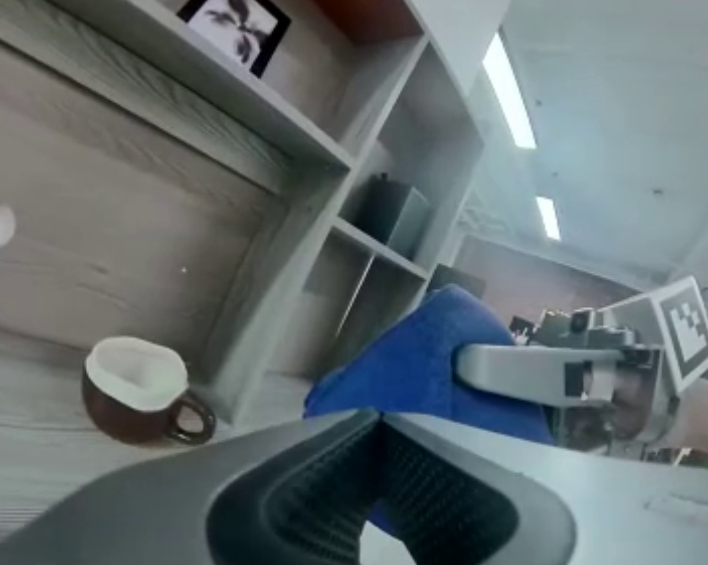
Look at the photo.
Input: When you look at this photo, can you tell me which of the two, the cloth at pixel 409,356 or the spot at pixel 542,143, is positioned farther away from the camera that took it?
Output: spot at pixel 542,143
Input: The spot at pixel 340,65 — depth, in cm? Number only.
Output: 40.0
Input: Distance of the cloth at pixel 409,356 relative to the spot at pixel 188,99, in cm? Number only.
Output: 34.4
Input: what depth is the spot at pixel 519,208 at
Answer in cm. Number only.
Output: 430.8
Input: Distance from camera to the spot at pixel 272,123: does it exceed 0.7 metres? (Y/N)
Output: N
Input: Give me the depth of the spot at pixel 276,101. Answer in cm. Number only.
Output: 24.1
